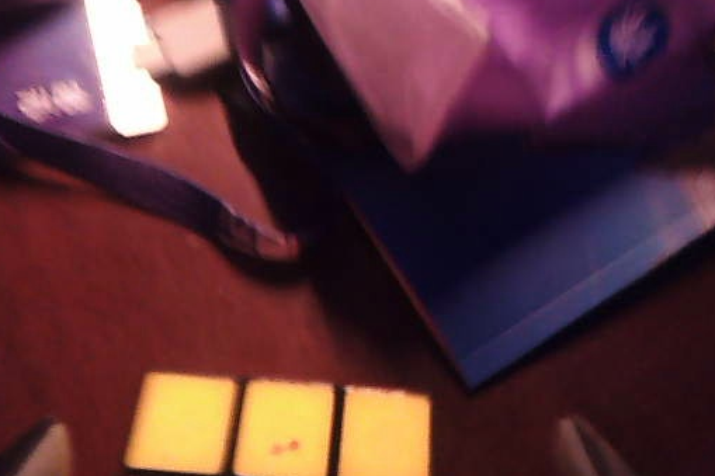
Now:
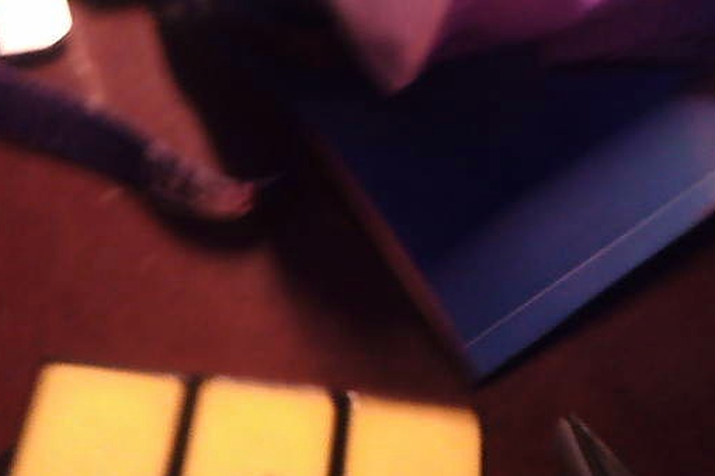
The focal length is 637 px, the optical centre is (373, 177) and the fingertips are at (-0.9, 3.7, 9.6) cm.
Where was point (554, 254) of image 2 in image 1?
[531, 294]
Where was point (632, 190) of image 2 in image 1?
[595, 244]
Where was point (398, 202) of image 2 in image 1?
[410, 252]
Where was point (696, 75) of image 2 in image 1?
[649, 154]
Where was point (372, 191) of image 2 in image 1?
[391, 243]
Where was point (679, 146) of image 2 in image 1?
[633, 211]
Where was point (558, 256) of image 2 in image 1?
[534, 295]
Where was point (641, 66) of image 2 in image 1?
[605, 147]
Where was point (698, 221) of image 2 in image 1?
[648, 269]
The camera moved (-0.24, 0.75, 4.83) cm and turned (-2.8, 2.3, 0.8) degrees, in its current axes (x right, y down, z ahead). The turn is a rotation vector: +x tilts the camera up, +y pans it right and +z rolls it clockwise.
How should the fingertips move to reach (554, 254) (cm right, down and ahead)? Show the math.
Match in image 1: (531, 294)
Lens distortion: small
Corrected for the turn = (531, 294) rotated by (2.8, -2.3, -0.8) degrees = (504, 259)
Parallax in x = 504 - 554 = -50 px
Pixels from centre = 504 - 373 = 131 px
Depth = (focal length * move right - pixels from centre * move ahead) / parallax = (637 * (-0.24) - 131 * 4.83) / (-50) = (-152.88 - 632.73) / (-50) = -785.61 / (-50) = 15.7 cm
Right of the camera = (x - centre x) * depth / focal length = (554 - 373) * 15.7 / 637 = 4.5 cm
Down from the camera = (y - centre y) * depth / focal length = (254 - 177) * 15.7 / 637 = 1.9 cm
Offset = (right, down, depth) - fingertips = (4.5, 1.9, 15.7) - (-0.9, 3.7, 9.6) = (5.4, -1.8, 6.1) cm
Would closing now pinch that exact spot? no
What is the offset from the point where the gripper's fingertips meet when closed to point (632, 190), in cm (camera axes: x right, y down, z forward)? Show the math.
Match in image 1: (595, 244)
Lens distortion: small
Corrected for the turn = (595, 244) rotated by (2.8, -2.3, -0.8) degrees = (567, 209)
Parallax in x = 567 - 632 = -65 px
Pixels from centre = 567 - 373 = 194 px
Depth = (focal length * move right - pixels from centre * move ahead) / parallax = (637 * (-0.24) - 194 * 4.83) / (-65) = (-152.88 - 937.02) / (-65) = -1089.9 / (-65) = 16.8 cm
Right of the camera = (x - centre x) * depth / focal length = (632 - 373) * 16.8 / 637 = 6.8 cm
Down from the camera = (y - centre y) * depth / focal length = (190 - 177) * 16.8 / 637 = 0.3 cm
Offset = (right, down, depth) - fingertips = (6.8, 0.3, 16.8) - (-0.9, 3.7, 9.6) = (7.7, -3.4, 7.2) cm
Would closing now pinch that exact spot? no
